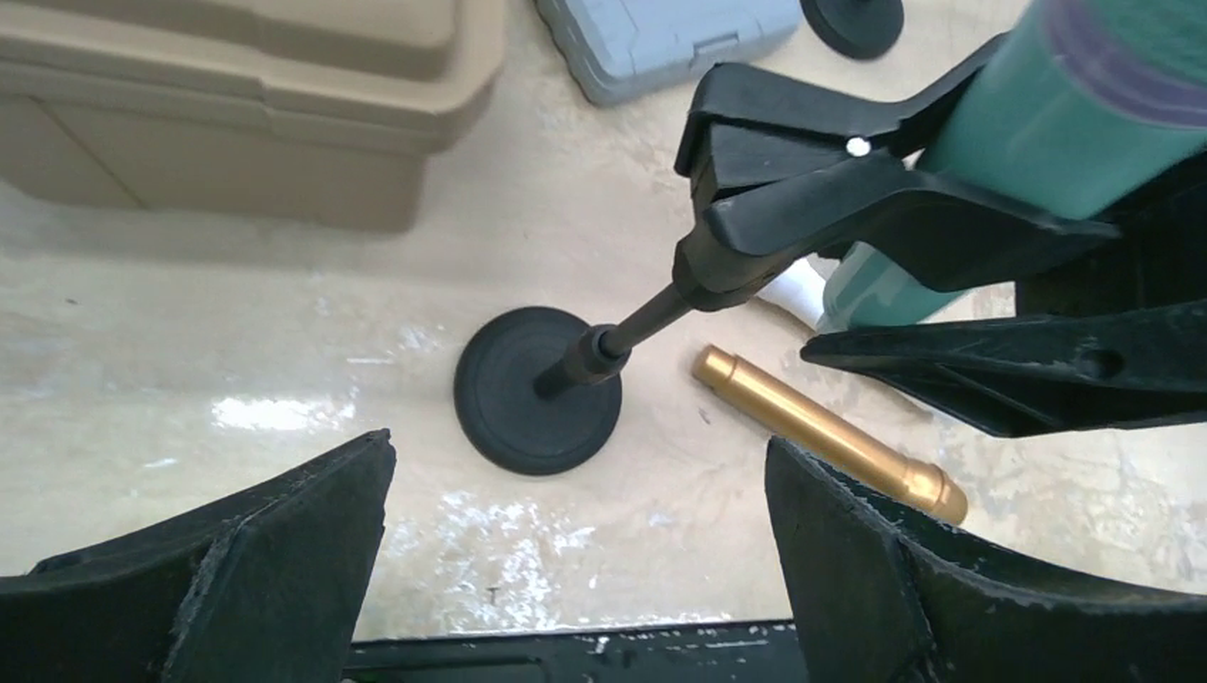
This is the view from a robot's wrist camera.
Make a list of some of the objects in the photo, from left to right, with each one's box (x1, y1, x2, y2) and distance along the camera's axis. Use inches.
beige plastic box: [0, 0, 507, 229]; 8.4 in
black round disc: [454, 307, 622, 475]; 15.0 in
gold metal tube: [693, 346, 968, 525]; 16.9 in
teal cylindrical container: [820, 0, 1207, 332]; 3.6 in

